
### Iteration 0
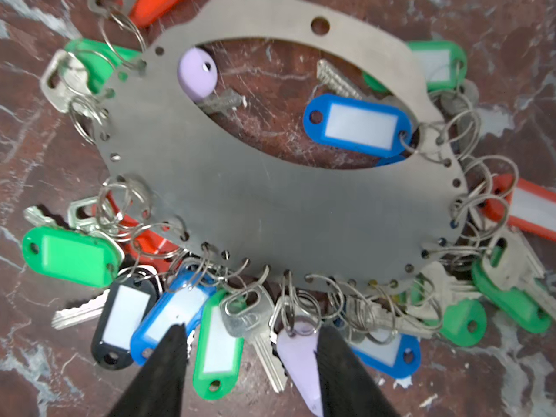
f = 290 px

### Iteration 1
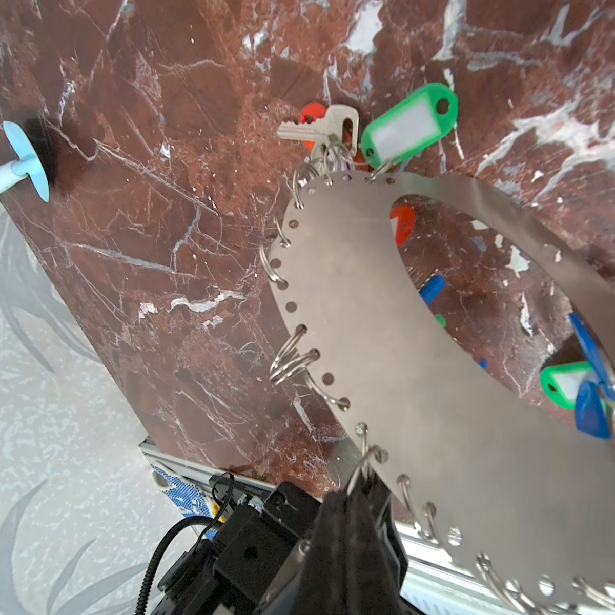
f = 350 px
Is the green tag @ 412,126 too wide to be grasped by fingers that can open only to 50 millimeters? No
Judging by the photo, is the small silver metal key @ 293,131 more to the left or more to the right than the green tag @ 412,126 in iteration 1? Left
